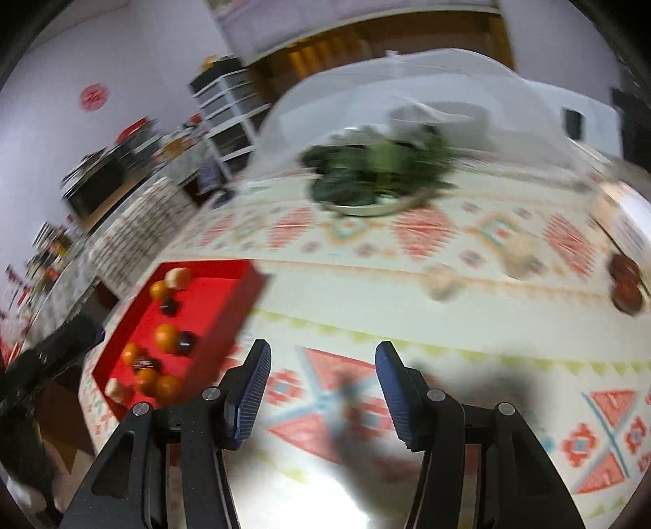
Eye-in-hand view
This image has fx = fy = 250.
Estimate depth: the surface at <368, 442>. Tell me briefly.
Depth: 5.5 in.
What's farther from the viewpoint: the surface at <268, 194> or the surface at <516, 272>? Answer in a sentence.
It would be the surface at <268, 194>.
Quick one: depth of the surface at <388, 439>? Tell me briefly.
Depth: 5.4 in.
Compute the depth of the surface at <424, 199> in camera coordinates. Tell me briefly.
Around 11.5 in.
